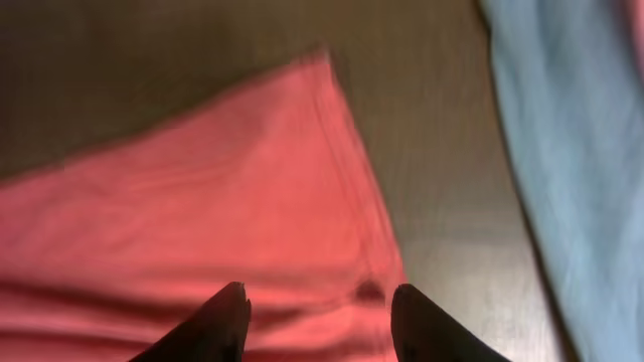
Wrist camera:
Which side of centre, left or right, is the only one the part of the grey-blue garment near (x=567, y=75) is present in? right
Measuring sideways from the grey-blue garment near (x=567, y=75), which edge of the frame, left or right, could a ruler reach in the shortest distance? right
